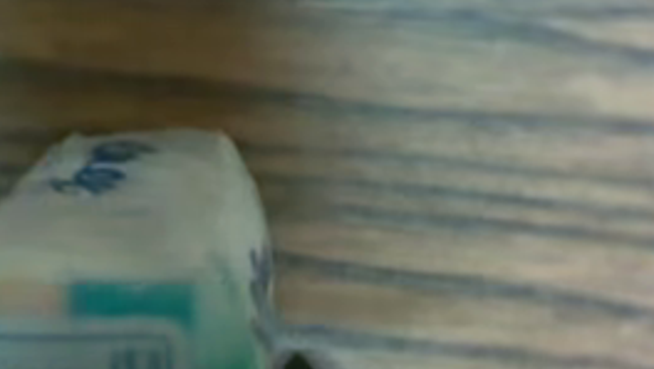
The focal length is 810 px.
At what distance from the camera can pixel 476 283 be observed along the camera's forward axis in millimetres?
119

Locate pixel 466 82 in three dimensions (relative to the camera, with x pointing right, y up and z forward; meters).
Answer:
(0.018, 0.014, 0.111)

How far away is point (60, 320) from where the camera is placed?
0.059 m

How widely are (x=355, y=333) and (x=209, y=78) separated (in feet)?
0.136

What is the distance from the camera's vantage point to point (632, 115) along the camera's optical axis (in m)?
0.116

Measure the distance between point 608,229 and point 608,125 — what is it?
0.014m

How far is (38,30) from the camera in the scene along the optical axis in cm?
9.9

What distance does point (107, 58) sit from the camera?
4.01 inches

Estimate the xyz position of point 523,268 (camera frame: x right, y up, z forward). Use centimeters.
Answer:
(2.6, -1.1, 12.0)

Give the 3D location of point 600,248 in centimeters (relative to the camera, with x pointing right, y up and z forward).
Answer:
(3.6, -0.8, 12.1)

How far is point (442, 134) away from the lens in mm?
113

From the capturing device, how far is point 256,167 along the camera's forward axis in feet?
0.359

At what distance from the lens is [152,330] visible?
0.061m

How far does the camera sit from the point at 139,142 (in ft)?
0.322

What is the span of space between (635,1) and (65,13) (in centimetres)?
7.4

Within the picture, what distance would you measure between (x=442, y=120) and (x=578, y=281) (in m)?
0.030

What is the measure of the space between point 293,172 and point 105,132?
2.6 cm
